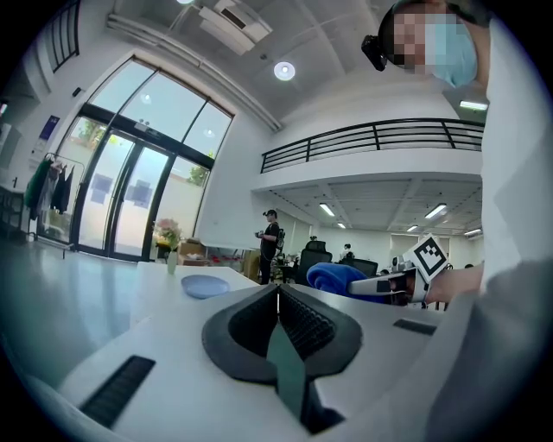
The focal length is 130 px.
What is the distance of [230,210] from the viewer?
122.24 inches

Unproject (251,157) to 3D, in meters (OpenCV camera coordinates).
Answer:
(-0.745, -1.822, 3.500)

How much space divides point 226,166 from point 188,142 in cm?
109.8

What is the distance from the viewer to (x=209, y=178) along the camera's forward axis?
9.268 feet

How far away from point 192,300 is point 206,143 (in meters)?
3.55

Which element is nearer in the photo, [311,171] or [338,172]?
[338,172]

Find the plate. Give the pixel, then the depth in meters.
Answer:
(205,286), 0.606 meters

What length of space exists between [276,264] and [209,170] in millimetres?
3449

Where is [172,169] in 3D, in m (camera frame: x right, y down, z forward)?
(-2.254, -1.102, 2.260)

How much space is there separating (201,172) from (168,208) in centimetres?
115.3

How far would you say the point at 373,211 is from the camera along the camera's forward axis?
12.610 feet

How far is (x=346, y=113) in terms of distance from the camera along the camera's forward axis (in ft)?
7.91

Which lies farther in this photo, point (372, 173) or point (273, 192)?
point (273, 192)

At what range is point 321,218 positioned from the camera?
19.880ft

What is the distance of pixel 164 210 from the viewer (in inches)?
86.23

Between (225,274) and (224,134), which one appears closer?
(225,274)

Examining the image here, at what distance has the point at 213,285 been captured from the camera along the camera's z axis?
63.6cm

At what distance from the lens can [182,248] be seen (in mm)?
2029
